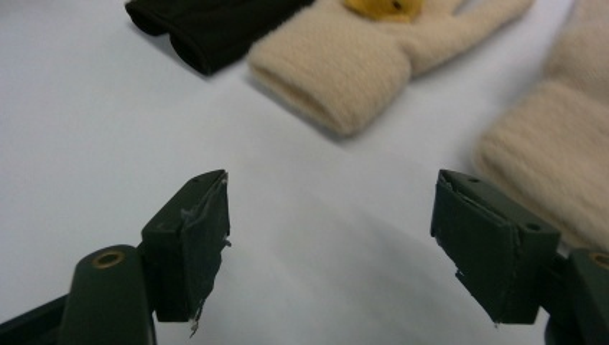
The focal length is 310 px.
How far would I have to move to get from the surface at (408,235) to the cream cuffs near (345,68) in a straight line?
8.1 centimeters.

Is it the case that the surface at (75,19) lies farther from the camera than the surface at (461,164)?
Yes.

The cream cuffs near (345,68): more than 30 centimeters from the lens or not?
No.

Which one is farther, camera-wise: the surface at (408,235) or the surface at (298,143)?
The surface at (298,143).

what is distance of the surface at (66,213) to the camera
14.2 centimeters.

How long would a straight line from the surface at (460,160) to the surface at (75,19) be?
25.9 centimeters.

